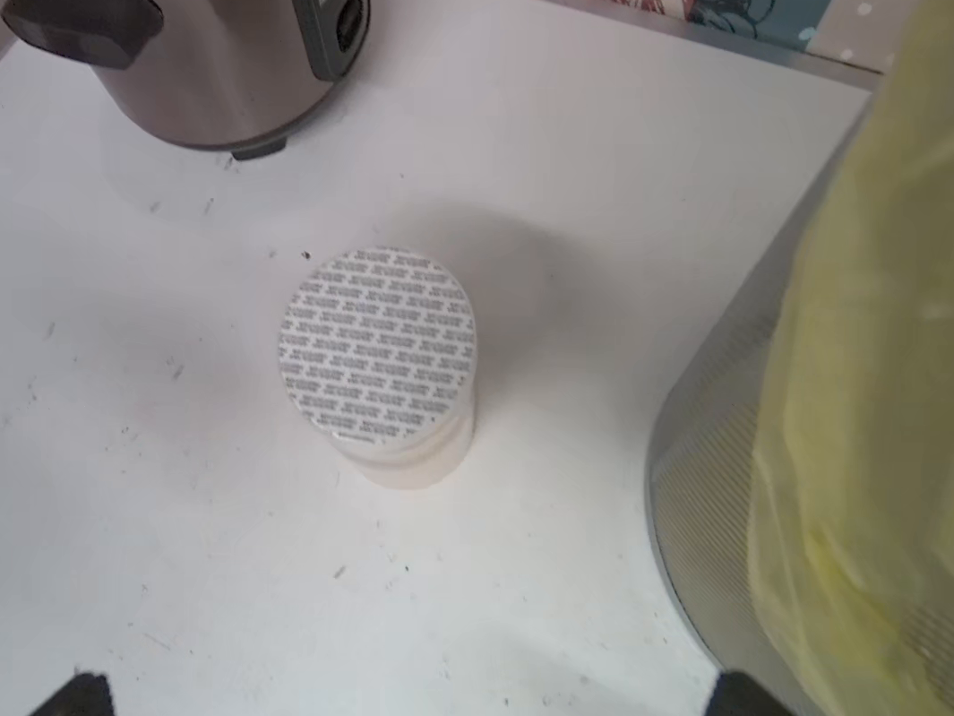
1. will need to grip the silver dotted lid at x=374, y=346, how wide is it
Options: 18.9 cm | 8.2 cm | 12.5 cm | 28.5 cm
8.2 cm
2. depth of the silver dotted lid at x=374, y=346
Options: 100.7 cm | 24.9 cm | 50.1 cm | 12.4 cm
24.9 cm
